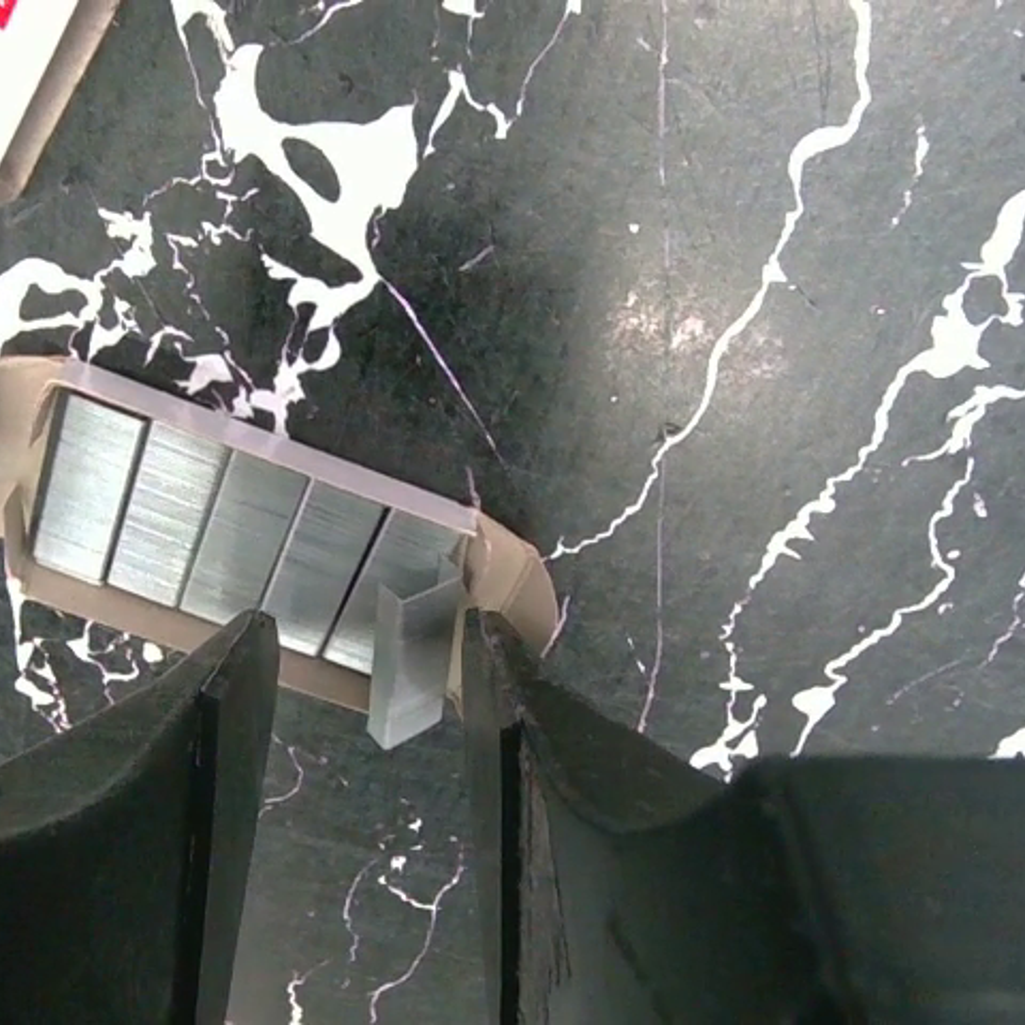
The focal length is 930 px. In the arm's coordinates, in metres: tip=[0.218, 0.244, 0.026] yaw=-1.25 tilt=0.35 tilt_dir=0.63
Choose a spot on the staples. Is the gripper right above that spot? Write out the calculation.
Staples: at (212, 524)
Where the gripper would land: (368, 605)
Error right in the picture ≈ -0.024 m
Error up in the picture ≈ 0.015 m
Picture right, in the arm's axes = (cos(yaw), sin(yaw)) = (cos(-1.25), sin(-1.25)) = (0.315, -0.949)
Picture up, in the arm's axes = (-sin(yaw), cos(yaw)) = (0.949, 0.315)
Move = error right × picture right + error up × picture up = -0.024 × (0.315, -0.949) + 0.015 × (0.949, 0.315) = (0.007, 0.028) m
Target = tip + move = (0.218, 0.244) + (0.007, 0.028) = (0.225, 0.272) m
Length of the move = √(0.007² + 0.028²) = 0.029 m
Lined up (within 0.02 m)? 0.029 ≥ 0.02, so no
